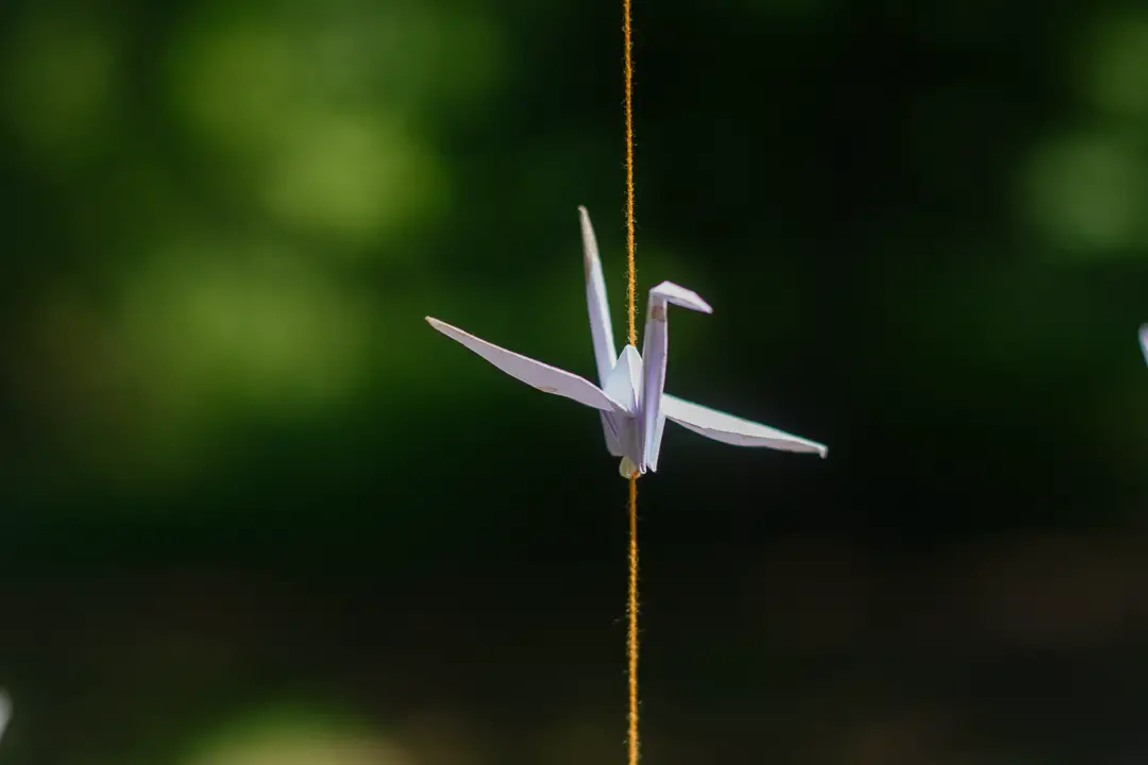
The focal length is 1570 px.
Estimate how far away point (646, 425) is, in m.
0.30
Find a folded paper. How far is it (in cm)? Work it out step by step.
Location: (628, 379)
Edges: (427, 317), (823, 455)
Span in the image = sqrt((823 - 427)^2 + (455 - 317)^2) = 419 px
Physical span ≈ 8.0 cm
Depth = focal length * physical span / span in the image = 1570 * 8.0 / 419 = 30.0 cm
